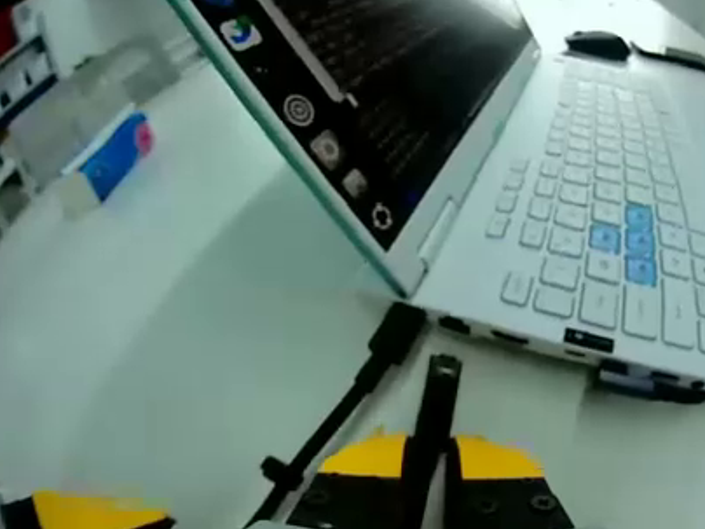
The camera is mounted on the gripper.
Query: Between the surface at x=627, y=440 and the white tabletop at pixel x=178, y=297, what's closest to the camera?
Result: The surface at x=627, y=440.
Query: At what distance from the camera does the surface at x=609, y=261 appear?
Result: Around 13.0 centimeters.
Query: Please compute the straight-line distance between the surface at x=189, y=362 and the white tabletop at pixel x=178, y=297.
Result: Around 5.2 centimeters.
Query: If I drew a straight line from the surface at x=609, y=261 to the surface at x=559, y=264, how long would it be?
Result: Around 2.5 centimeters.
